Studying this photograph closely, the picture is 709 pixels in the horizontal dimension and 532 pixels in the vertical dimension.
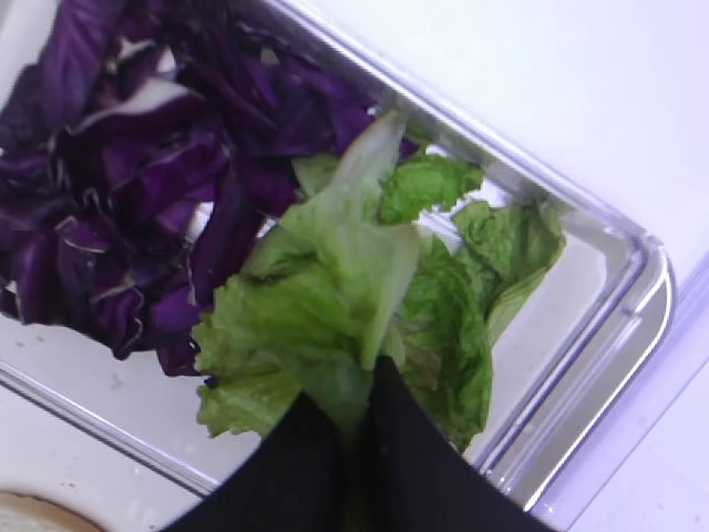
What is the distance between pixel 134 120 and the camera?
0.167 metres

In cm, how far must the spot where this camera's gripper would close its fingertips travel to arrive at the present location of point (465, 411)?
6.2

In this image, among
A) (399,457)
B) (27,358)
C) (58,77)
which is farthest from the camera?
(27,358)

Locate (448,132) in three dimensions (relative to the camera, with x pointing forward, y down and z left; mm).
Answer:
(170, -37, -28)

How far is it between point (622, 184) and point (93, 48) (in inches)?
7.21

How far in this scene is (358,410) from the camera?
9.5 cm

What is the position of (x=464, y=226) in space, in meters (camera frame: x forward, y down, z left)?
(0.194, -0.008, -0.038)

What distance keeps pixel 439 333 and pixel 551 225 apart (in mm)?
52

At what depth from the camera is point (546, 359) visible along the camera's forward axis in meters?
0.209

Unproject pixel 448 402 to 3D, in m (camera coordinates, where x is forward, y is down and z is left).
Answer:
(0.173, 0.049, -0.029)

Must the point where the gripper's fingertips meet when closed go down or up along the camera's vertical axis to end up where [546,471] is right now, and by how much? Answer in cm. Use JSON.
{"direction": "down", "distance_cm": 5.7}

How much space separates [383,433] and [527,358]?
13.9 centimetres

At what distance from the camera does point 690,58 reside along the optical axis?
0.612ft

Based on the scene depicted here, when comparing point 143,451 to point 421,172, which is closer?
point 421,172

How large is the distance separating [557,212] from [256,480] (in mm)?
135

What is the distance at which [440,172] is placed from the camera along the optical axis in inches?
7.20

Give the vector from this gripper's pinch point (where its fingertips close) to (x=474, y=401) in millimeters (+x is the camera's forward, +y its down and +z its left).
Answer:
(49, 14, -36)

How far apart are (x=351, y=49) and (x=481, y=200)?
6.9 cm

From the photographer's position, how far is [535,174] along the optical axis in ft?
0.536

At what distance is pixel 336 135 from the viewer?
0.173m

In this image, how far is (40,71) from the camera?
0.168m

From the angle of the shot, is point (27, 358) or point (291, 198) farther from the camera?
point (27, 358)

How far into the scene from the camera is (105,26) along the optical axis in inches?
6.64

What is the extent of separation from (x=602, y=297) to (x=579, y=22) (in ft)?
0.322

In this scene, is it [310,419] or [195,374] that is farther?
[195,374]

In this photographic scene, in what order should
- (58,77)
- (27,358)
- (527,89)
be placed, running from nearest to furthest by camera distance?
1. (58,77)
2. (527,89)
3. (27,358)

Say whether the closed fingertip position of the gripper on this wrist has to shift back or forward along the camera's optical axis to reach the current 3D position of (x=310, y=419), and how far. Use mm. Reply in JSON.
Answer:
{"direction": "back", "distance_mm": 31}
